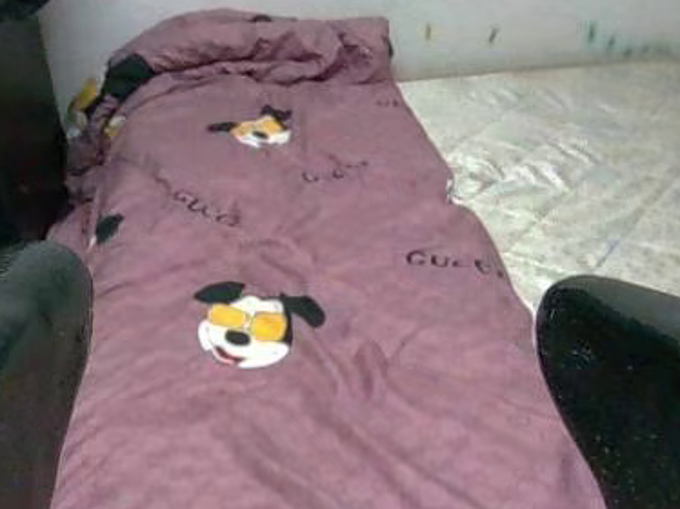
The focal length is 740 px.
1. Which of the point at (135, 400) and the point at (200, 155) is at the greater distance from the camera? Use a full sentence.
Checking the point at (135, 400) against the point at (200, 155), the farther from the camera turns out to be the point at (200, 155).
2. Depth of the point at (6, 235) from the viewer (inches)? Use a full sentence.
Looking through the camera, the point at (6, 235) is about 40 inches away.
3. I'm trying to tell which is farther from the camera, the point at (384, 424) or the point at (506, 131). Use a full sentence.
Ranking the point at (384, 424) and the point at (506, 131) by depth, the farther comes out as the point at (506, 131).
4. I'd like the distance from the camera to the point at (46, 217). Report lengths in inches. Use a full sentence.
In camera coordinates, the point at (46, 217) has a depth of 45 inches.
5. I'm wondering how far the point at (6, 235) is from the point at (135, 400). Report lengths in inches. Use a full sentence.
Measured point to point, the point at (135, 400) and the point at (6, 235) are 21 inches apart.
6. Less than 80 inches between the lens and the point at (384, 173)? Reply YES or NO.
YES
